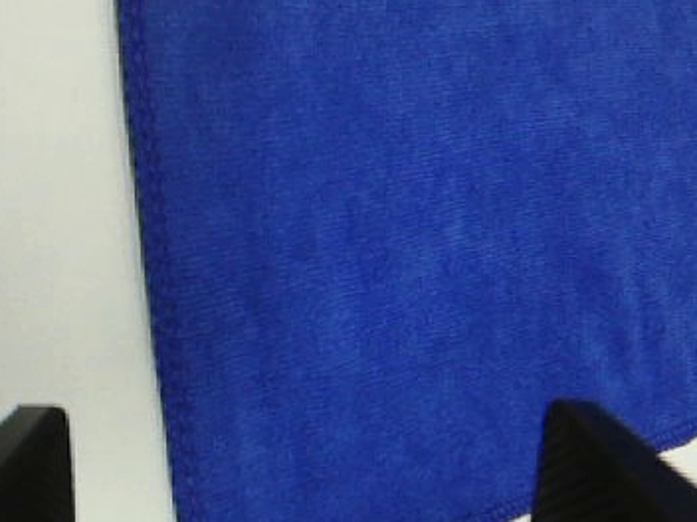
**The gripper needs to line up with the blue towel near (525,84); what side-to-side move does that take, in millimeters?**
right 57mm

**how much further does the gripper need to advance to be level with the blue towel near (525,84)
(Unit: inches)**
5.4in

